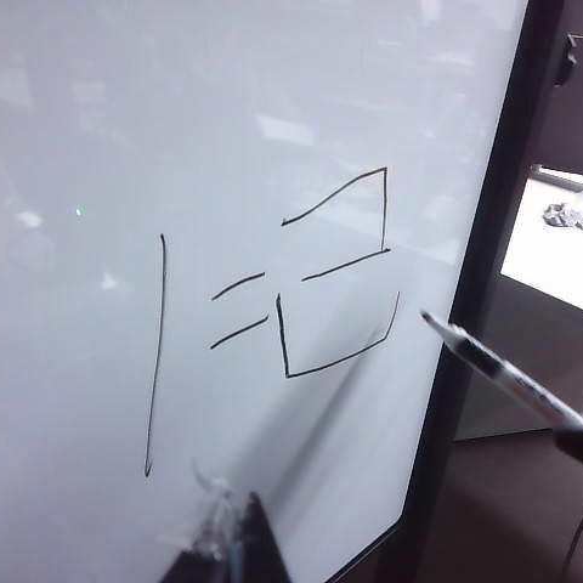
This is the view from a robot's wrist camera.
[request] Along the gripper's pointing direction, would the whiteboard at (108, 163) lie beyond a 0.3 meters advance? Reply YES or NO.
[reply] NO.
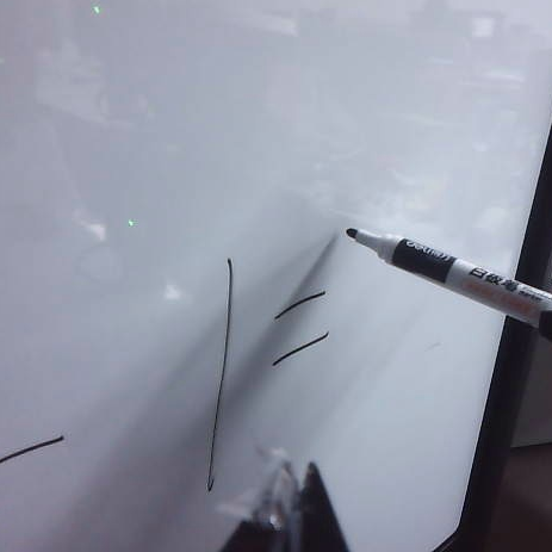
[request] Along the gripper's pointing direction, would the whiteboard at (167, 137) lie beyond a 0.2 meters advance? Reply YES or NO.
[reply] NO.
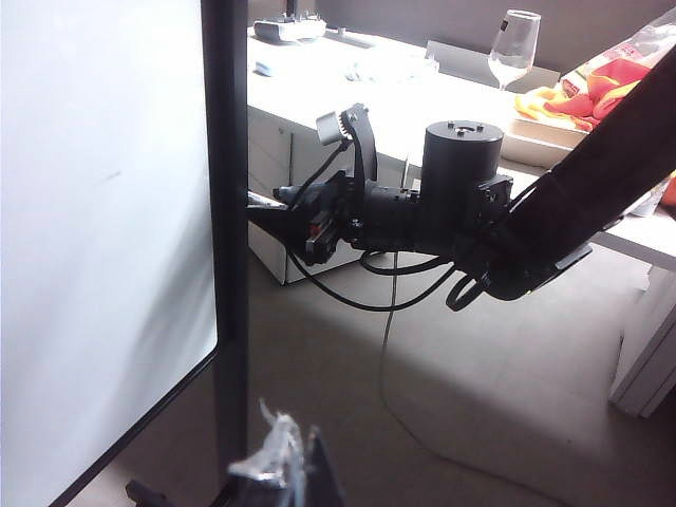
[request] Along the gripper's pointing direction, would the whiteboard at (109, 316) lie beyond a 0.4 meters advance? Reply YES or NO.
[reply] NO.
